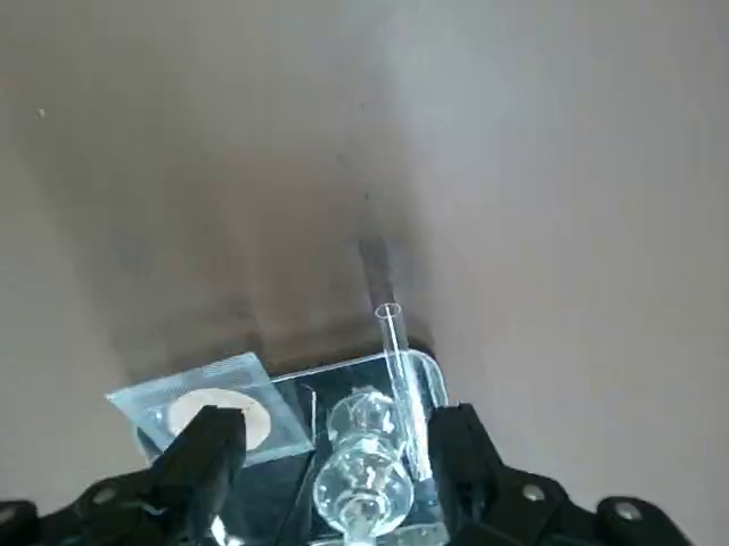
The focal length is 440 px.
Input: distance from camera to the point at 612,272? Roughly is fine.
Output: 33 cm
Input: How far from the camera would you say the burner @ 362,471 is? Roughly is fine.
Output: 35 cm
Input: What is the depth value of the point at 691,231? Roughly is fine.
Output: 32 cm
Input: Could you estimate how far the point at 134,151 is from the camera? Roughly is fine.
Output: 32 cm
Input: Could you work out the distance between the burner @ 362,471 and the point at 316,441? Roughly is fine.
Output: 6 cm
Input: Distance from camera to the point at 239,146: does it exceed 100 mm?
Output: yes
